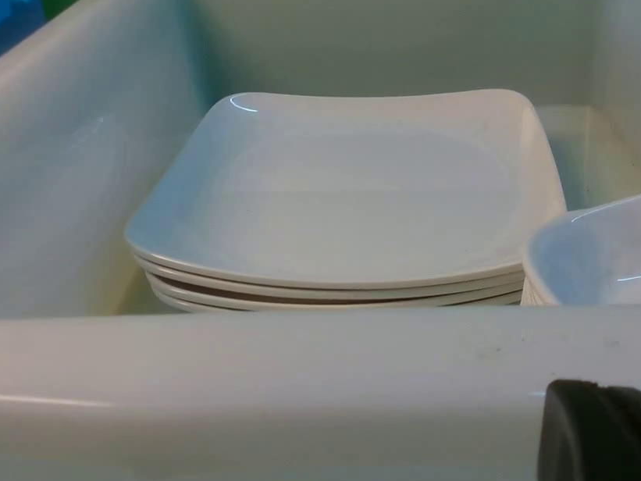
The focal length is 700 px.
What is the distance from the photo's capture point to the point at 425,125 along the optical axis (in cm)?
50.2

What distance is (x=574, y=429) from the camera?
95mm

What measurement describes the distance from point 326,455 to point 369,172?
331mm

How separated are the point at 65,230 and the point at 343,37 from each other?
30.2cm

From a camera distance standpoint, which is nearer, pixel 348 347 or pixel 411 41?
pixel 348 347

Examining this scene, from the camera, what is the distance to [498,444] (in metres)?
0.13

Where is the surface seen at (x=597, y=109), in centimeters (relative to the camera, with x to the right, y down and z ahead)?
(22.5, -10.6, 57.1)

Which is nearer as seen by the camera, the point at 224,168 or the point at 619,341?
the point at 619,341

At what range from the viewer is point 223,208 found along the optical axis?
0.43 metres

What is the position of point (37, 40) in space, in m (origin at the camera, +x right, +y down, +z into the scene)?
(-0.144, -0.102, 0.365)

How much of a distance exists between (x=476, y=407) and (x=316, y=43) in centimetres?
48.1

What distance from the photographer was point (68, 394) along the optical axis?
0.461 ft

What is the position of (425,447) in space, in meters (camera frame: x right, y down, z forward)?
(0.020, 0.040, 0.136)

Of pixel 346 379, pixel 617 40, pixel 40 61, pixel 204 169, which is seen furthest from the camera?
pixel 617 40

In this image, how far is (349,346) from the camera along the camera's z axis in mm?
143

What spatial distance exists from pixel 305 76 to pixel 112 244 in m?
0.25

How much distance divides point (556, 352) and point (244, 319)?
65mm

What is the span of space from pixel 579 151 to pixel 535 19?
0.374ft

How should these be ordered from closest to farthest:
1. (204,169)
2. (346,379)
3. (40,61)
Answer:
(346,379) → (40,61) → (204,169)

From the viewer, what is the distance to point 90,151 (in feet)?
1.26

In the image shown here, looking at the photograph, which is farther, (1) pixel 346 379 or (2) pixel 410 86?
(2) pixel 410 86

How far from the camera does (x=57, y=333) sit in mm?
155

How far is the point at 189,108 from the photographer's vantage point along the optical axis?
54.3 centimetres
